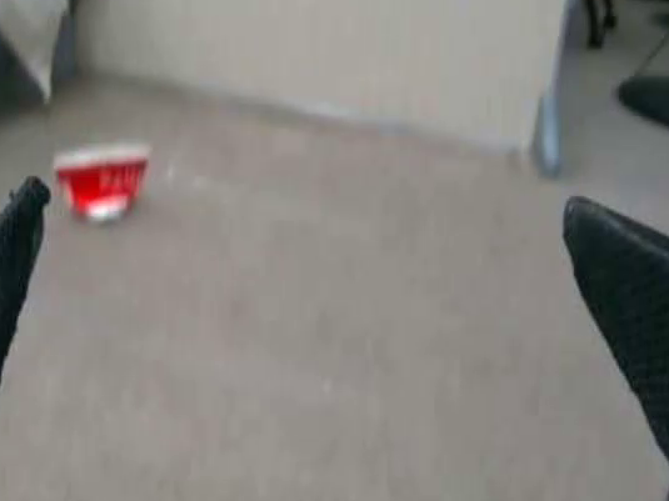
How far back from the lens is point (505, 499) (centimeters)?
The distance from the camera to point (505, 499) is 64.0 centimeters.
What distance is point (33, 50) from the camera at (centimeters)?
Point (33, 50) is at a depth of 124.8 centimeters.
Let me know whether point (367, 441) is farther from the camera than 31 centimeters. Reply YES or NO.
YES
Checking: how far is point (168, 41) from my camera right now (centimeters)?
The camera is separated from point (168, 41) by 151.7 centimeters.
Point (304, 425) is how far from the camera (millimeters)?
The camera sees point (304, 425) at a depth of 684 millimeters.
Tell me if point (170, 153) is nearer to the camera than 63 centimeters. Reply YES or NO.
NO
